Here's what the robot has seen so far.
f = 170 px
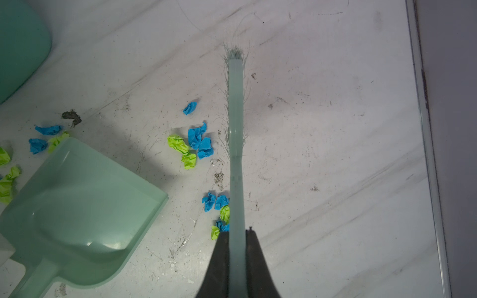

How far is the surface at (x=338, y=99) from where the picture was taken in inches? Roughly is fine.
11
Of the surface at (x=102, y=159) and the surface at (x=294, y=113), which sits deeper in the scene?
surface at (x=294, y=113)
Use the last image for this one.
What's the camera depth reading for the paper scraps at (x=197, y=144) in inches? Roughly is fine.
10
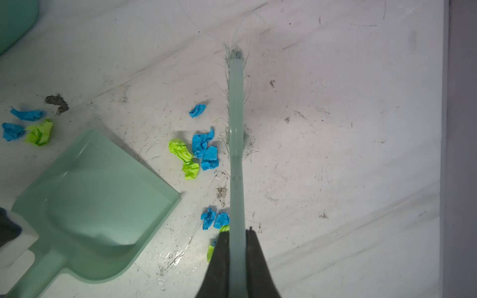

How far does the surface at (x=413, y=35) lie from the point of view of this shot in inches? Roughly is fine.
11
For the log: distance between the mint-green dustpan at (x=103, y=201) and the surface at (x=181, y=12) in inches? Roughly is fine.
11
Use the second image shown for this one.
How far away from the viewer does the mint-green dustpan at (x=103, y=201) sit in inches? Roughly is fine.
9
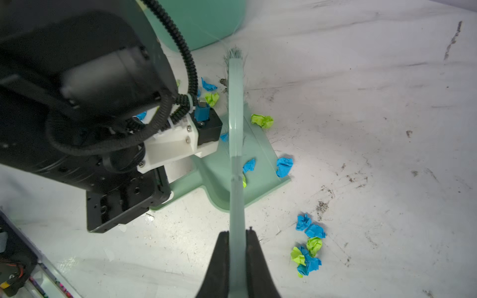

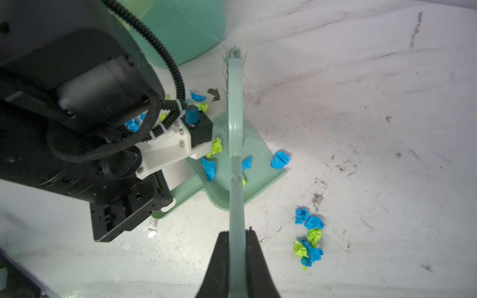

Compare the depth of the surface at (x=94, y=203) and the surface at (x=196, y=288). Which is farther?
surface at (x=196, y=288)
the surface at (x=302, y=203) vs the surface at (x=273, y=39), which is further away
surface at (x=273, y=39)
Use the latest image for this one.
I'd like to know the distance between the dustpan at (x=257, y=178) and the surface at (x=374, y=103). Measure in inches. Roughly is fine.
9
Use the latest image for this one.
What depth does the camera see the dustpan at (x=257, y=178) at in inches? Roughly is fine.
11
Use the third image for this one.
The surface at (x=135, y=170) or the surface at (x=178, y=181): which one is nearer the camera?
surface at (x=135, y=170)
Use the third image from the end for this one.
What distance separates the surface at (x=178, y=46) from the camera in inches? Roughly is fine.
10
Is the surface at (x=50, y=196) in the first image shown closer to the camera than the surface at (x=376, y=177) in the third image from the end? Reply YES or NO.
YES.
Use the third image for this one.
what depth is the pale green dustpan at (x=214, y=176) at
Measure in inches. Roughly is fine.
11
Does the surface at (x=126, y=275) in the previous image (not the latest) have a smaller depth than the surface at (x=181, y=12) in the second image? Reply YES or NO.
NO.
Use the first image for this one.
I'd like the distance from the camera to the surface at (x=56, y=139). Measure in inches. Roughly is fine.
10
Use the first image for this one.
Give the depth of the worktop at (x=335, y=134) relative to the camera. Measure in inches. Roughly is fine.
11
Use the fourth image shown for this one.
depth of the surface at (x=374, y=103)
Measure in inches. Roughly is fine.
11
